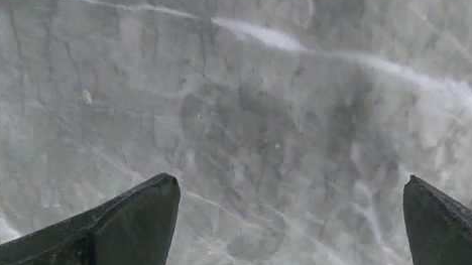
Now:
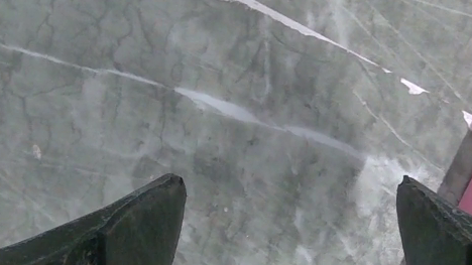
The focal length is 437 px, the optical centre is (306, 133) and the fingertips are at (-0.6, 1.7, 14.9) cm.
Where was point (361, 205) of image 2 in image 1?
[425, 136]
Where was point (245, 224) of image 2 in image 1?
[299, 160]
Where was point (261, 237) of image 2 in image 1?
[317, 173]
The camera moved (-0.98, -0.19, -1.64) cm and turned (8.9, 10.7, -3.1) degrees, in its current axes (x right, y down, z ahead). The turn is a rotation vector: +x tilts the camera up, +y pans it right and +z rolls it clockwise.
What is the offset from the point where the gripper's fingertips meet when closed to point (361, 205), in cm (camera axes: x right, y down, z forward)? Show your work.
In image 1: (425, 136)
Lens distortion: small
With the camera's turn undone = (425, 136) rotated by (-8.9, -10.7, 3.1) degrees = (339, 208)
Parallax in x = 339 - 361 = -22 px
Pixels from centre = 339 - 306 = 33 px
Depth = (focal length * move right - pixels from centre * move ahead) / parallax = (437 * (-0.98) - 33 * (-1.64)) / (-22) = (-428.26 - (-54.12)) / (-22) = -374.14 / (-22) = 17.0 cm
Right of the camera = (x - centre x) * depth / focal length = (361 - 306) * 17.0 / 437 = 2.1 cm
Down from the camera = (y - centre y) * depth / focal length = (205 - 133) * 17.0 / 437 = 2.8 cm
From the fingertips = (right, down, depth) - fingertips = (2.1, 2.8, 17.0) - (-0.6, 1.7, 14.9) = (2.7, 1.1, 2.1) cm
Between the fingers? no
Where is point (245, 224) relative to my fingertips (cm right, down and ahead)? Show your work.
In image 1: (299, 160)
Lens distortion: small
With the camera's turn undone = (299, 160) rotated by (-8.9, -10.7, 3.1) degrees = (212, 228)
Parallax in x = 212 - 245 = -33 px
Pixels from centre = 212 - 306 = -94 px
Depth = (focal length * move right - pixels from centre * move ahead) / parallax = (437 * (-0.98) - (-94) * (-1.64)) / (-33) = (-428.26 - 154.16) / (-33) = -582.42 / (-33) = 17.6 cm
Right of the camera = (x - centre x) * depth / focal length = (245 - 306) * 17.6 / 437 = -2.5 cm
Down from the camera = (y - centre y) * depth / focal length = (224 - 133) * 17.6 / 437 = 3.7 cm
From the fingertips = (right, down, depth) - fingertips = (-2.5, 3.7, 17.6) - (-0.6, 1.7, 14.9) = (-1.9, 2.0, 2.7) cm
Between the fingers? no
